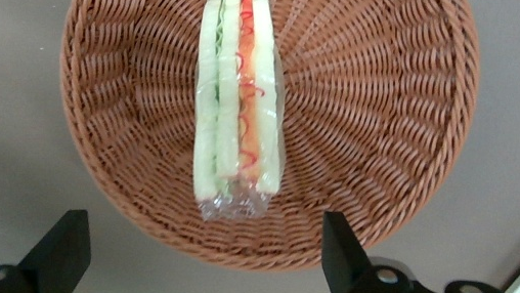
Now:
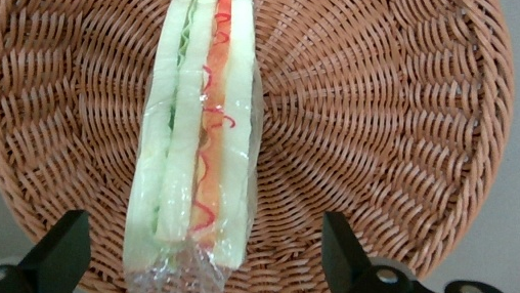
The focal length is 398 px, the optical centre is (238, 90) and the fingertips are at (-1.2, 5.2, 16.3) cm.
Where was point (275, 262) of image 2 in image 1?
[304, 209]
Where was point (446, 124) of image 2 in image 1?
[431, 83]
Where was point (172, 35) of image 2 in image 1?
[209, 31]
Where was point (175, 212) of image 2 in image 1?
[229, 156]
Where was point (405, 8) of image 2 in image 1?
out of view
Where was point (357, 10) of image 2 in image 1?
out of view
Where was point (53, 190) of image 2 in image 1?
[124, 162]
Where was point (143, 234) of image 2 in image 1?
[208, 174]
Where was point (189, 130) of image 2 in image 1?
[231, 100]
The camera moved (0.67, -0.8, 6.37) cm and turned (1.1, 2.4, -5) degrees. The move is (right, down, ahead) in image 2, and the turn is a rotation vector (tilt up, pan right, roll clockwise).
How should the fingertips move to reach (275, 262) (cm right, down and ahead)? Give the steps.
Match in image 1: (304, 209)
Lens distortion: small
With the camera's turn undone = (304, 209) rotated by (-1.1, -2.4, 5) degrees = (276, 221)
Disparity in y = 221 - 262 = -41 px
Pixels from centre = 221 - 90 = 131 px
Depth = (focal length * move down - pixels from centre * move ahead) / disparity = (398 * (-0.8) - 131 * 6.37) / (-41) = (-318.4 - 834.47) / (-41) = -1152.87 / (-41) = 28.1 cm
Right of the camera = (x - centre x) * depth / focal length = (275 - 238) * 28.1 / 398 = 2.6 cm
Down from the camera = (y - centre y) * depth / focal length = (262 - 90) * 28.1 / 398 = 12.1 cm
From the fingertips = (right, down, depth) - fingertips = (2.6, 12.1, 28.1) - (-1.2, 5.2, 16.3) = (3.8, 6.9, 11.8) cm
Between the fingers? no
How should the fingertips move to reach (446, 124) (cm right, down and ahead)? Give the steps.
Match in image 1: (431, 83)
Lens distortion: small
With the camera's turn undone = (431, 83) rotated by (-1.1, -2.4, 5) degrees = (410, 107)
Disparity in x = 410 - 446 = -36 px
Pixels from centre = 410 - 238 = 172 px
Depth = (focal length * move right - pixels from centre * move ahead) / disparity = (398 * 0.67 - 172 * 6.37) / (-36) = (266.66 - 1095.64) / (-36) = -828.98 / (-36) = 23.0 cm
Right of the camera = (x - centre x) * depth / focal length = (446 - 238) * 23.0 / 398 = 12.0 cm
Down from the camera = (y - centre y) * depth / focal length = (124 - 90) * 23.0 / 398 = 2.0 cm
From the fingertips = (right, down, depth) - fingertips = (12.0, 2.0, 23.0) - (-1.2, 5.2, 16.3) = (13.2, -3.2, 6.7) cm
Between the fingers? no
